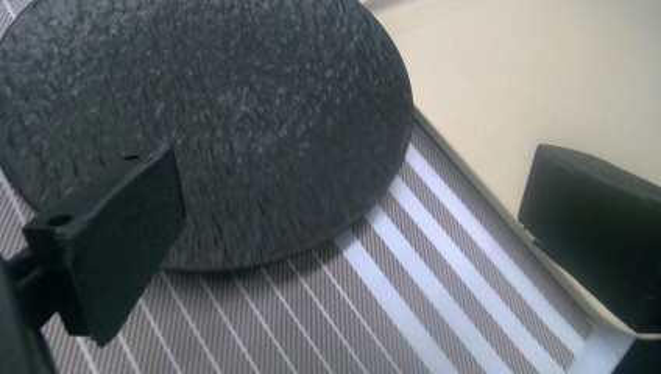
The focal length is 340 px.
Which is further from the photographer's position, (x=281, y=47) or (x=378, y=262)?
(x=281, y=47)

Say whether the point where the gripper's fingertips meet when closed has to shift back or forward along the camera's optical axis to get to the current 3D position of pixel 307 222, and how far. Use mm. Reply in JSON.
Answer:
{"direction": "forward", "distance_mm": 51}

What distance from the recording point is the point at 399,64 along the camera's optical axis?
0.207 meters

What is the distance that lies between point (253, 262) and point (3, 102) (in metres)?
0.139

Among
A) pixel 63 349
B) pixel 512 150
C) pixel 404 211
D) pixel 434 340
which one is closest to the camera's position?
pixel 63 349

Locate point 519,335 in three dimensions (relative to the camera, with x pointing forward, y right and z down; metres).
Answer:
(0.176, 0.099, 0.078)

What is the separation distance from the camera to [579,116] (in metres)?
0.251

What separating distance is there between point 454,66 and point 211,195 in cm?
19.3

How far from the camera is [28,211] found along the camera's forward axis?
15.4cm

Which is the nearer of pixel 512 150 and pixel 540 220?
pixel 540 220

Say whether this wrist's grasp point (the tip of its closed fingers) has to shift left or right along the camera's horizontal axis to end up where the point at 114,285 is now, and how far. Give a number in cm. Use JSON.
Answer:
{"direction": "left", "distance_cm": 4.6}

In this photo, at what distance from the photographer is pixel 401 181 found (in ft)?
0.658

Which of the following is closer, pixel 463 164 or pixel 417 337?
pixel 417 337

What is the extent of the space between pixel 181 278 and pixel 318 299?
65mm

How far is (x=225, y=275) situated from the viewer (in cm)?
16.1

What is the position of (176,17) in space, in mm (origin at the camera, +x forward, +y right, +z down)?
(201, -92, -102)

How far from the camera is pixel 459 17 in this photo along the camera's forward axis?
270mm

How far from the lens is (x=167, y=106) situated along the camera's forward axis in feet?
0.592

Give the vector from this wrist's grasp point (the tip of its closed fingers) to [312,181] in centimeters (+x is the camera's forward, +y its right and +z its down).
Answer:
(6.6, -1.4, 0.2)

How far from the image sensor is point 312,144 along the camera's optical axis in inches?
7.30

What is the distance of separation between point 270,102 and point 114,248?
0.145m

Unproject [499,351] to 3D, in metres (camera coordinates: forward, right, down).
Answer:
(0.170, 0.086, 0.083)

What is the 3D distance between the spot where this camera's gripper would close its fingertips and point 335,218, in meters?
0.057

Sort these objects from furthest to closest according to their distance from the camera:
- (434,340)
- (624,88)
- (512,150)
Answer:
(624,88) → (512,150) → (434,340)

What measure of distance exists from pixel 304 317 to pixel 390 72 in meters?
0.148

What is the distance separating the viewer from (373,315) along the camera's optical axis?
166mm
